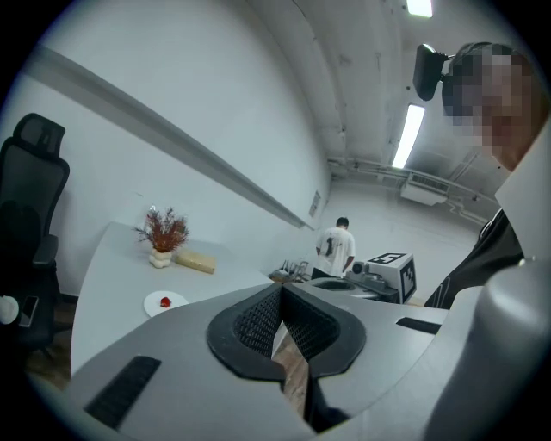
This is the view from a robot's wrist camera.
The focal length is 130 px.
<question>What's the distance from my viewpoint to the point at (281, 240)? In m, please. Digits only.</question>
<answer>2.35</answer>
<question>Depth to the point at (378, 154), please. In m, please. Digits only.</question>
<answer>2.08</answer>
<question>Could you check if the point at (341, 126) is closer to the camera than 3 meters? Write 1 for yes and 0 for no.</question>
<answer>1</answer>
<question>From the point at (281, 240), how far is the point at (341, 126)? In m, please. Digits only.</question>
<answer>2.16</answer>
